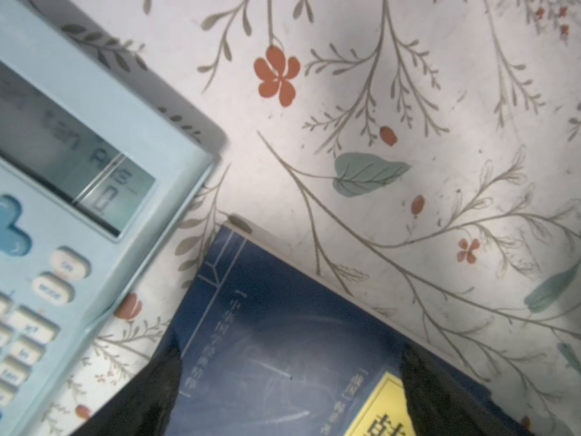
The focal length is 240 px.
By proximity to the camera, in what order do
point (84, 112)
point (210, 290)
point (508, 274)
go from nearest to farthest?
point (84, 112) < point (210, 290) < point (508, 274)

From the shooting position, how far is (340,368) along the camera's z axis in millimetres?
104

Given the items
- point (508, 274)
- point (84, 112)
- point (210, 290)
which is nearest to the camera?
point (84, 112)

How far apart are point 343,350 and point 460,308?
0.062 meters

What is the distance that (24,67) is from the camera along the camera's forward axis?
7.0 centimetres

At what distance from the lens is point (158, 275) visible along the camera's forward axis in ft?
0.324

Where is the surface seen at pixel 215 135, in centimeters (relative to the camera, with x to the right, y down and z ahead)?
(-2.9, -3.0, 9.3)

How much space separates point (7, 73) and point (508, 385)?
237 mm

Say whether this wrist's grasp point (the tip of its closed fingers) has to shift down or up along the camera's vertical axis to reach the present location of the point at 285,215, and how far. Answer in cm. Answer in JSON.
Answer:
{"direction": "up", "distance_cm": 5.2}

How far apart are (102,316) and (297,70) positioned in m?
0.110

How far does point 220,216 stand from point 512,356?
0.158m

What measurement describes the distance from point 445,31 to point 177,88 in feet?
0.347

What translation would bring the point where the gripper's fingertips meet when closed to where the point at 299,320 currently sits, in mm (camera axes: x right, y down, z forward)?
(5, -12, 6)

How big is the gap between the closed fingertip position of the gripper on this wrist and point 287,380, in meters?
0.015

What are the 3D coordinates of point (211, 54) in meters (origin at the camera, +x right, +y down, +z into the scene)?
(-0.029, -0.056, 0.089)

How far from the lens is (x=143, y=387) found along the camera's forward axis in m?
0.073

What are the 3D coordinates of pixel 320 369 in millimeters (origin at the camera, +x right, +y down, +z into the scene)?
(12, 60, 103)

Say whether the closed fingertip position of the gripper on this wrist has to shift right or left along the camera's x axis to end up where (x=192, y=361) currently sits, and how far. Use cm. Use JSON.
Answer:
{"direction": "left", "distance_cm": 3.7}

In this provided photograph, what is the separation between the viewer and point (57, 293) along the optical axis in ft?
0.260

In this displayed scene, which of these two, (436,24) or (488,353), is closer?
(436,24)

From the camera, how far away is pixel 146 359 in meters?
0.104

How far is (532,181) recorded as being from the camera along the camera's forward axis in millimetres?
111

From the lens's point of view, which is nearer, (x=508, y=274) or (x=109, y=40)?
(x=109, y=40)

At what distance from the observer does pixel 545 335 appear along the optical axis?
0.410ft

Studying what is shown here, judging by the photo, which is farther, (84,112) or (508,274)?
(508,274)

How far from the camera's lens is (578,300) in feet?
0.407

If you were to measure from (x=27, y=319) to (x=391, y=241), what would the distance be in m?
0.135
